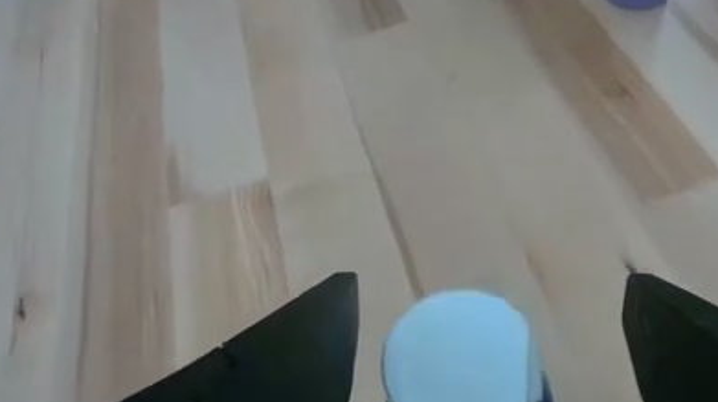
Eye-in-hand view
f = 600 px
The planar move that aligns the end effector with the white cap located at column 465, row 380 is 0.8cm to the left and 0.5cm down.
